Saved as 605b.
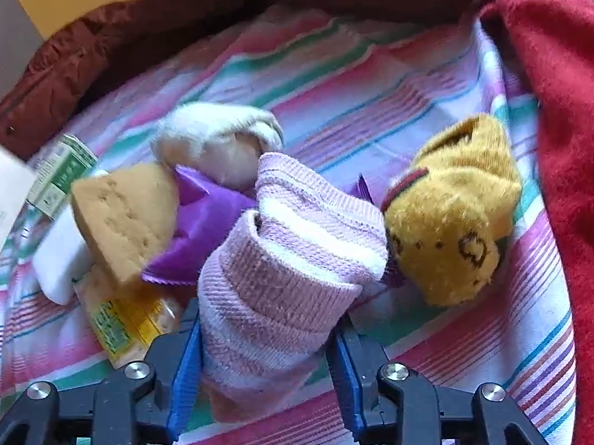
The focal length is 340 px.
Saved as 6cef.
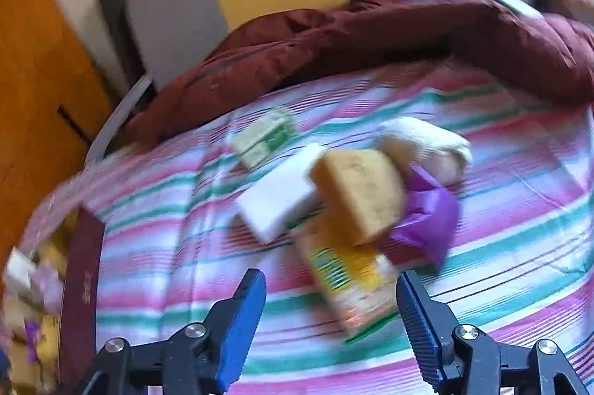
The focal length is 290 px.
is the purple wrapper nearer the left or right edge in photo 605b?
left
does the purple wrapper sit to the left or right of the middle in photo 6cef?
right
